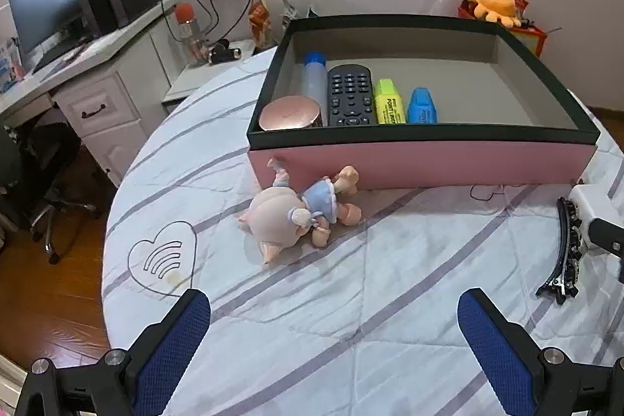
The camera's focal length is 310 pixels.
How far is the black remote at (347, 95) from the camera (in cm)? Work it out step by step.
Physical size: about 4.3 cm
Edges: (327, 96), (373, 94)
Size in the image = sqrt((373 - 327)^2 + (96 - 94)^2) = 46 px
Depth = focal length * physical size / size in the image = 310 * 4.3 / 46 = 29.0 cm
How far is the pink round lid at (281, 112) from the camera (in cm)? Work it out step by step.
Physical size: about 4.3 cm
Edges: (260, 115), (320, 109)
Size in the image = sqrt((320 - 260)^2 + (115 - 109)^2) = 60 px
Depth = focal length * physical size / size in the image = 310 * 4.3 / 60 = 22.2 cm
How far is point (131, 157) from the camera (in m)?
0.881
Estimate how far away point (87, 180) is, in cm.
131.1
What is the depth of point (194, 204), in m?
0.229
